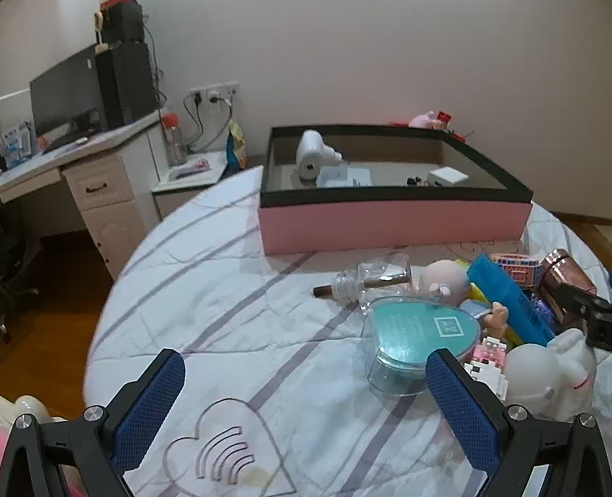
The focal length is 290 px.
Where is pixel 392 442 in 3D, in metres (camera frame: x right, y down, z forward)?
(0.045, 0.098, 0.120)

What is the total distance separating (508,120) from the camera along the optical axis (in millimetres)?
1290

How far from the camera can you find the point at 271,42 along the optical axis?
1.079 meters

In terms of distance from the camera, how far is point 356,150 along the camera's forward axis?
42.0 cm

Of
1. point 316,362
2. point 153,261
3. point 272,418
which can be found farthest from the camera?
point 153,261

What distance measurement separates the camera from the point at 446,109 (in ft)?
4.218

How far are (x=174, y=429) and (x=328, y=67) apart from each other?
4.643ft

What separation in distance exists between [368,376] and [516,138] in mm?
1895

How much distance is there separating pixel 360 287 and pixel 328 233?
6.5cm

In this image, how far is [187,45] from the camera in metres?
1.038

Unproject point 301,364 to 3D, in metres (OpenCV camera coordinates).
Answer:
(-0.003, 0.068, 0.163)

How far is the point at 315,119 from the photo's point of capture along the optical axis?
132.0cm

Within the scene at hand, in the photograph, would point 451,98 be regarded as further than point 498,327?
Yes

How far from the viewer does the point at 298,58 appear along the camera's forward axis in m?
1.136

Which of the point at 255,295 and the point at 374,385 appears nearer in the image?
the point at 374,385

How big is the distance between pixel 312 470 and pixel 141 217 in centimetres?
110.7

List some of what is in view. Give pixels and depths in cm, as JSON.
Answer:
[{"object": "teal heart-shaped case", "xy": [418, 334], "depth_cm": 14.4}, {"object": "round counter", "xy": [225, 315], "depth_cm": 19.4}]

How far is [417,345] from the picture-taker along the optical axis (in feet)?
0.453
